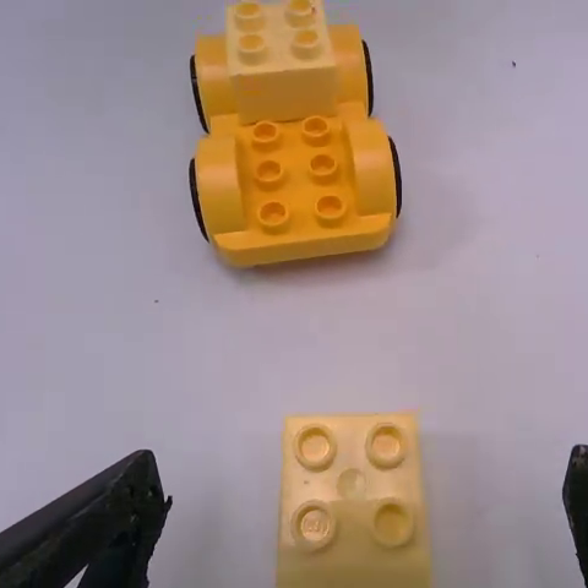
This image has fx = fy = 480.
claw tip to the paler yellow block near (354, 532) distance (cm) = 1.3
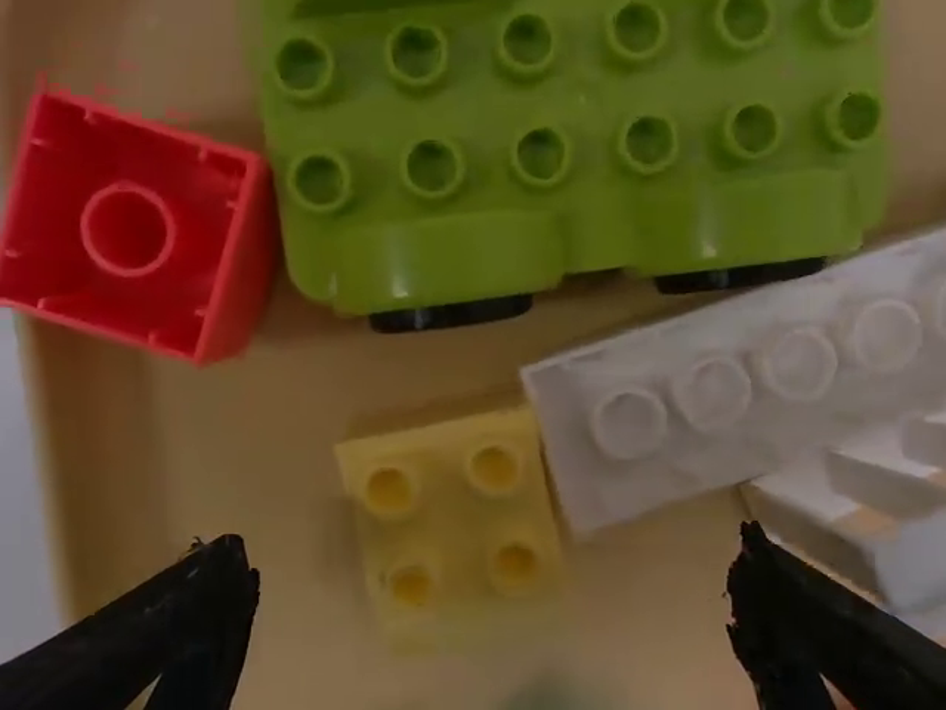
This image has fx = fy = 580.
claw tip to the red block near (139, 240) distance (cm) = 7.8
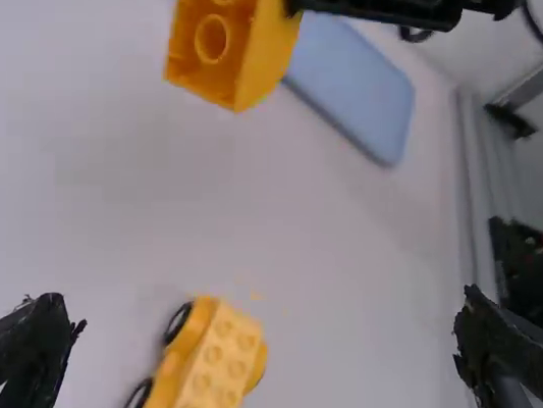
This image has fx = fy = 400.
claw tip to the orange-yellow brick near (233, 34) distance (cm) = 7.3
